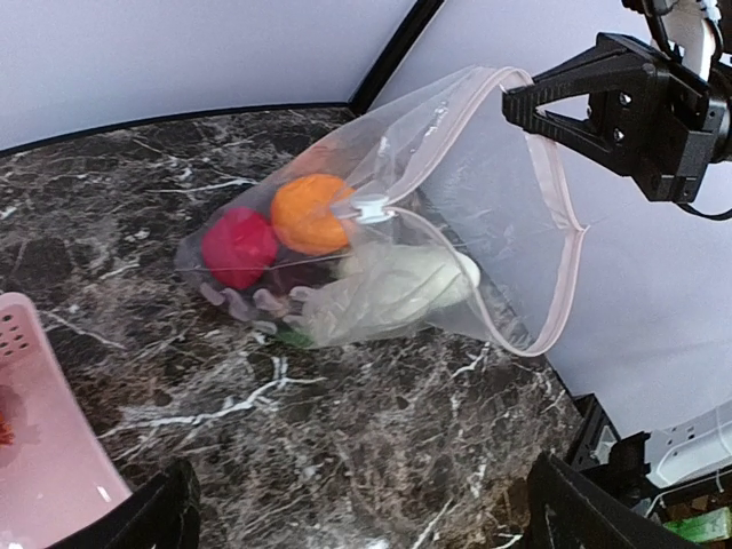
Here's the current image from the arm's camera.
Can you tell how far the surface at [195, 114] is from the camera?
19.3 in
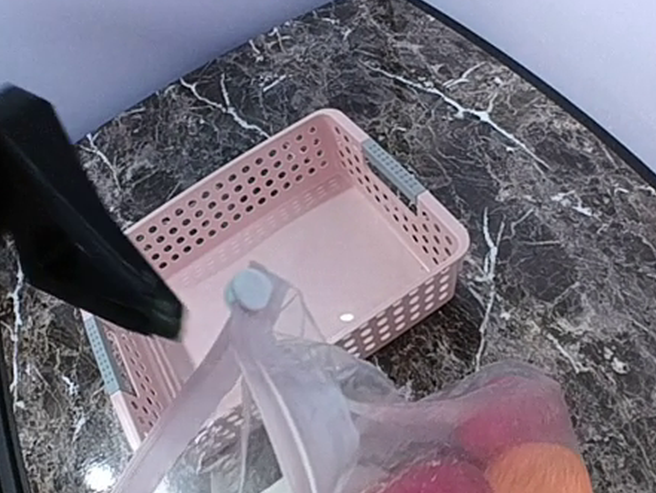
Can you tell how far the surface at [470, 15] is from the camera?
25.4 in
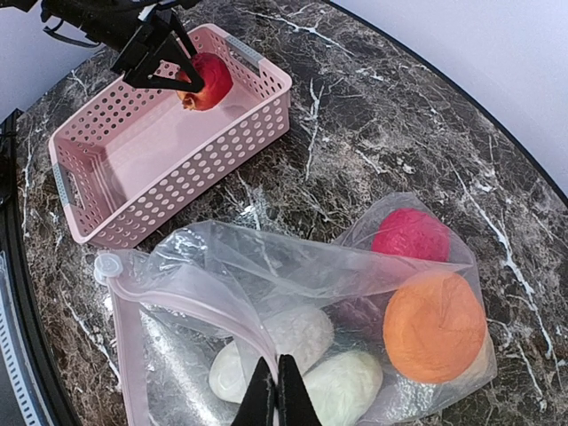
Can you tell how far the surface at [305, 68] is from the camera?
16.7 in
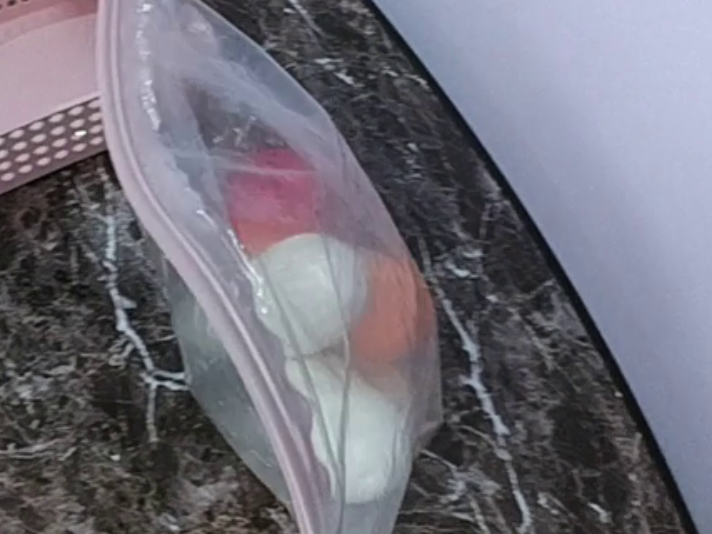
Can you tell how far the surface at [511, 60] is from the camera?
20.6 in
